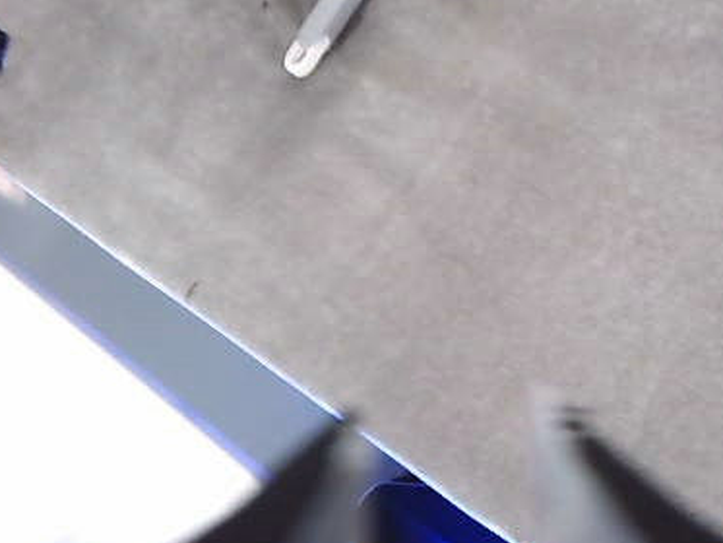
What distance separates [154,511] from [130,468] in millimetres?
24

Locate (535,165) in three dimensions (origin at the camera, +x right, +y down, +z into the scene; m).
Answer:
(0.075, -0.045, 0.369)

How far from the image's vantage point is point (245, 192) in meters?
0.430

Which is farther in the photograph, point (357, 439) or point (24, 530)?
point (24, 530)

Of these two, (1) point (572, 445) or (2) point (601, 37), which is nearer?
(1) point (572, 445)

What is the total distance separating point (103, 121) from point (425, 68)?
0.183 m

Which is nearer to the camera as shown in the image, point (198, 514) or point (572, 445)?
point (572, 445)

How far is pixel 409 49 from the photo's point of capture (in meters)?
0.415

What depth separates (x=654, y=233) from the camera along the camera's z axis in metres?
0.338

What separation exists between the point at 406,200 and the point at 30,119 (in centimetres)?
23.9

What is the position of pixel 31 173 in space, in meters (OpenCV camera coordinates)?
(-0.175, -0.053, 0.492)

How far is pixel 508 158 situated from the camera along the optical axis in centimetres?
37.5

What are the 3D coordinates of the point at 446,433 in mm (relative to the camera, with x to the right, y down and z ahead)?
(34, 65, 350)

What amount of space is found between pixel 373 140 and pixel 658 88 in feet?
0.429

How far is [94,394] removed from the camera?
1.421 ft

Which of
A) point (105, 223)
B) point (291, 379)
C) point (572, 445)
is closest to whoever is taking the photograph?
point (572, 445)

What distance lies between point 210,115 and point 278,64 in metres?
0.043

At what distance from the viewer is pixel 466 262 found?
1.211 ft

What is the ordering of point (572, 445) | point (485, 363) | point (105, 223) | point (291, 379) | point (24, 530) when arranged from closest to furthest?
point (572, 445), point (485, 363), point (291, 379), point (24, 530), point (105, 223)

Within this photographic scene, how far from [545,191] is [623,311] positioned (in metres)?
0.063

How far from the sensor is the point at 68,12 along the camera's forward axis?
0.522 m

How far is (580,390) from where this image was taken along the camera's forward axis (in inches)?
13.06

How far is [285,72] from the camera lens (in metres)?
0.443
